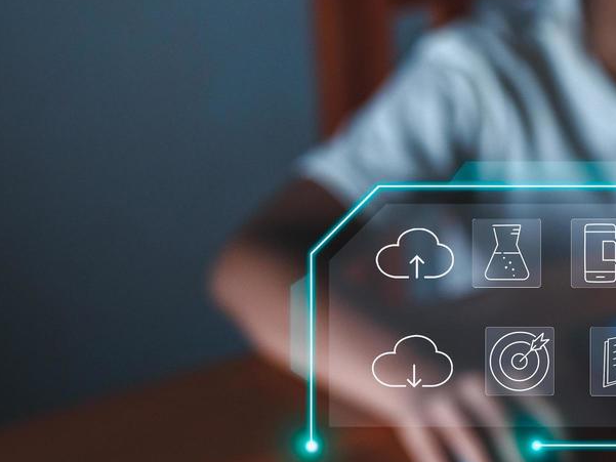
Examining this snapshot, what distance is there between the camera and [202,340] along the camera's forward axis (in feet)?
3.72

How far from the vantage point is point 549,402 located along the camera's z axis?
53cm

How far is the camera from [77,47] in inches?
36.8

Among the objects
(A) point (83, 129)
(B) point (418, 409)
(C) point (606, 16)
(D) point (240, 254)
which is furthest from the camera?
(A) point (83, 129)

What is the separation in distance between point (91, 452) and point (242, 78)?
1.66 feet

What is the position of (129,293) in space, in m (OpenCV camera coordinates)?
(-0.16, 0.06, 1.07)

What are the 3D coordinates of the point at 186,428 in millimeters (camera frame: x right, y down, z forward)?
(-57, 93, 565)

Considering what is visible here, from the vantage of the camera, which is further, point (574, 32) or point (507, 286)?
point (574, 32)

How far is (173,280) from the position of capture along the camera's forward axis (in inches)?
42.5

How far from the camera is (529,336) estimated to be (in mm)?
530

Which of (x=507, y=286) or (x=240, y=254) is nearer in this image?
(x=507, y=286)

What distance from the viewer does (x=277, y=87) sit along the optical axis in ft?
3.35

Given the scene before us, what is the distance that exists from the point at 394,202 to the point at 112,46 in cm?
35

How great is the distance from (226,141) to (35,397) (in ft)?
0.92

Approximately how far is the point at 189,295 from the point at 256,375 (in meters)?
0.51

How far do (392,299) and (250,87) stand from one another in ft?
1.46

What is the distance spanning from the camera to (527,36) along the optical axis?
0.82 m

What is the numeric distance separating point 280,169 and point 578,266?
50cm

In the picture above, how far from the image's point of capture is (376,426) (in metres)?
0.56

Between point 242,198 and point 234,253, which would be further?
point 242,198

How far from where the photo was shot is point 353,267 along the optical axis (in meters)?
0.68

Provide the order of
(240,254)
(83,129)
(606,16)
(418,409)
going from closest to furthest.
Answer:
(418,409) → (240,254) → (606,16) → (83,129)

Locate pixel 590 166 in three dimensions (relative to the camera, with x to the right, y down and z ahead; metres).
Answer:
(0.21, -0.05, 0.84)
